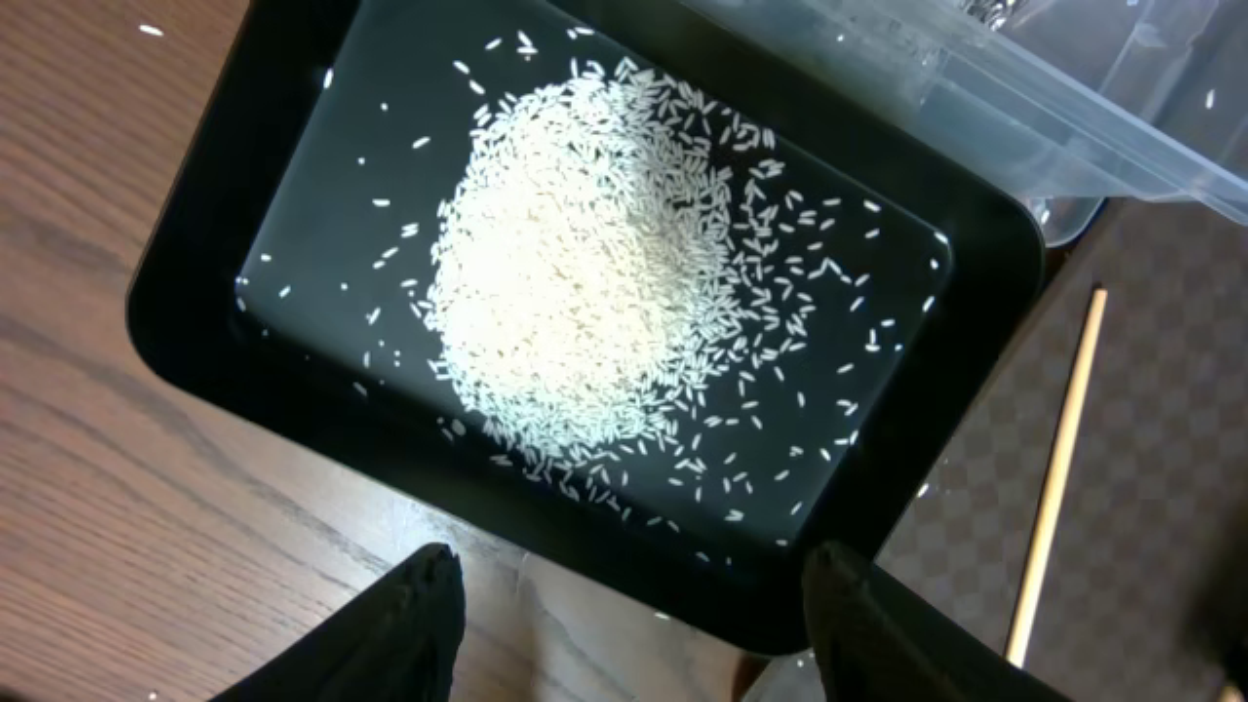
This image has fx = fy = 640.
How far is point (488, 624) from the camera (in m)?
0.28
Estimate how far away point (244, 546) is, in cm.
26.5
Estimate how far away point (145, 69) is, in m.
0.23
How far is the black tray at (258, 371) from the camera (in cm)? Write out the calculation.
True span ≈ 27.8 cm
Edges: (215, 96), (948, 436)
Span in pixels = √((948 - 215)² + (436 - 96)²) = 808 px
Distance = focal length · true span / span in pixels = 640 · 27.8 / 808 = 22.0 cm
